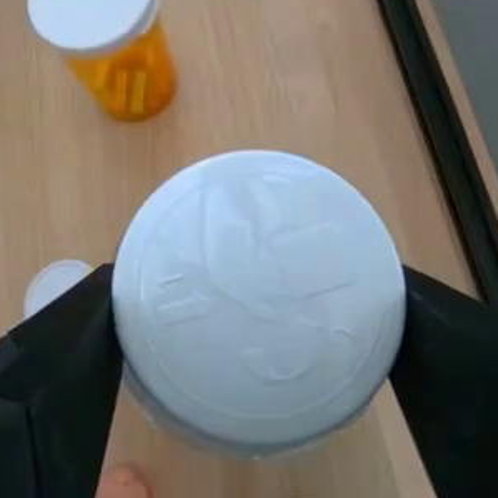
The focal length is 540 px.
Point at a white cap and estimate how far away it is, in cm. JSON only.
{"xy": [260, 288], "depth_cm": 8.6}
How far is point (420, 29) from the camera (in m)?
0.384
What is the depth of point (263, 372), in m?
0.083
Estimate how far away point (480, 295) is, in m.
0.334
